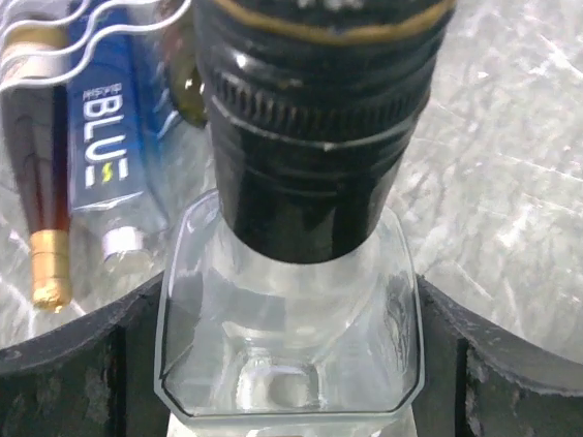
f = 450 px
If the camera image were flipped horizontally, on which side of the gold cap @ (51, 261) would the black cap @ (318, 44) appear, left or right? Return JSON. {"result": "left"}
If the photo is cropped starting at the upper edge, would the gold cap @ (51, 261) be removed before the gold-foiled wine bottle @ (32, 104)? Return JSON. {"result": "no"}
If the camera faces along -z, as in OpenGL, which would have the larger z coordinate, the gold cap @ (51, 261) or the black cap @ (318, 44)? Return JSON. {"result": "the black cap"}
Treating the picture as a map oriented with north at the top, which is further south: the black cap @ (318, 44) or the gold cap @ (51, 261)? Return JSON. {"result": "the gold cap"}
Suppose the black cap @ (318, 44) is moved to where the gold cap @ (51, 261) now sits. Which way does it go in the image, right or left? Return JSON. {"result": "left"}
Would the lens need a shorter focus distance for the black cap @ (318, 44) than for the gold cap @ (51, 261)? Return JSON. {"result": "yes"}
